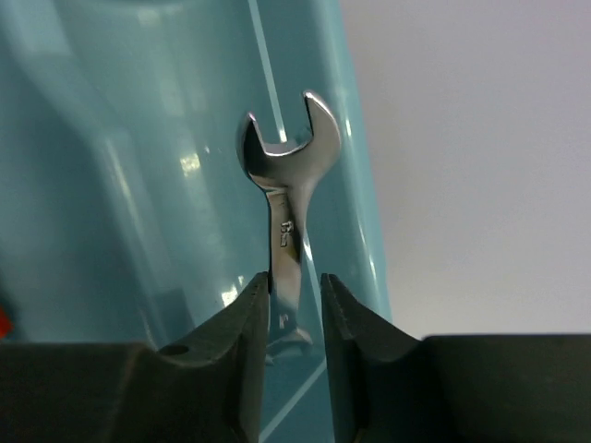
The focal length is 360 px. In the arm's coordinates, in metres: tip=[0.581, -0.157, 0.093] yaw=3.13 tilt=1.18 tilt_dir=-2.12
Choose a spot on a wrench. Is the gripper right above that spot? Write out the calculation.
Wrench: at (289, 185)
Spot straight below the gripper: (295, 280)
Error right in the picture: about -0.028 m
Error up in the picture: about 0.033 m
Picture right, in the arm's axes = (cos(yaw), sin(yaw)) = (cos(3.13), sin(3.13)) = (-1.000, 0.012)
Picture up, in the arm's axes = (-sin(yaw), cos(yaw)) = (-0.012, -1.000)
Move = error right * picture right + error up * picture up = -0.028 * (-1.000, 0.012) + 0.033 * (-0.012, -1.000) = (0.028, -0.033) m
New position = tip + move = (0.581, -0.157) + (0.028, -0.033) = (0.609, -0.190) m
Length of the move = sqrt(0.028^2 + (-0.033)^2) = 0.043 m
Lined up (within 0.02 m)? 0.043 >= 0.02, so no
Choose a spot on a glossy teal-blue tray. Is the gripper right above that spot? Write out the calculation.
Glossy teal-blue tray: at (138, 185)
Spot straight below the gripper: (295, 280)
Error right in the picture: about -0.055 m
Error up in the picture: about 0.034 m
Picture right, in the arm's axes = (cos(yaw), sin(yaw)) = (cos(3.13), sin(3.13)) = (-1.000, 0.012)
Picture up, in the arm's axes = (-sin(yaw), cos(yaw)) = (-0.012, -1.000)
Move = error right * picture right + error up * picture up = -0.055 * (-1.000, 0.012) + 0.034 * (-0.012, -1.000) = (0.055, -0.035) m
New position = tip + move = (0.581, -0.157) + (0.055, -0.035) = (0.636, -0.192) m
Length of the move = sqrt(0.055^2 + (-0.035)^2) = 0.065 m
Lined up (within 0.02 m)? 0.065 >= 0.02, so no
